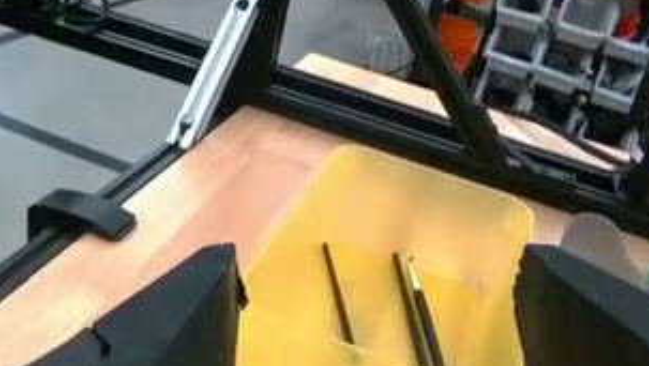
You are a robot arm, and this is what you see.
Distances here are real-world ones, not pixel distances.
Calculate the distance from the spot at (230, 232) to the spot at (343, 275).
0.079 m
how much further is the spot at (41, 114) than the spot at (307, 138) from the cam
1.664 m
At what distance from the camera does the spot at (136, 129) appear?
2.313 m
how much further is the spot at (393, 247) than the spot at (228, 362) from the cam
0.367 m
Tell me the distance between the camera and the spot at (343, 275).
0.437 m
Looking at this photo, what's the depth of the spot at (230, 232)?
0.453 m
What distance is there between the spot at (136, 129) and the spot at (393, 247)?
1.981 m
